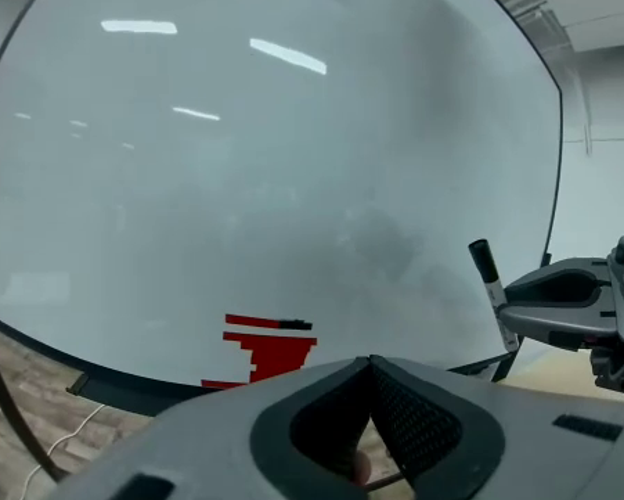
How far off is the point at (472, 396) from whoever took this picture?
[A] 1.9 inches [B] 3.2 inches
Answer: [A]
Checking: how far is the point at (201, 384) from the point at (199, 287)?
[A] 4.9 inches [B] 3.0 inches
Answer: [A]
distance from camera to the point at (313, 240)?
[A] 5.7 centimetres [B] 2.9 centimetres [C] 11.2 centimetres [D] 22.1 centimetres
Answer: [D]
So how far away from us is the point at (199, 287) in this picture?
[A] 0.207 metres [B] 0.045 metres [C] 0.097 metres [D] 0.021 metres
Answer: [A]
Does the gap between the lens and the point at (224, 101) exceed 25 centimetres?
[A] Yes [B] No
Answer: [B]
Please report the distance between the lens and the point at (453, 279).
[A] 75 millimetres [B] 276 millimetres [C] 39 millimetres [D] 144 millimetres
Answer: [B]
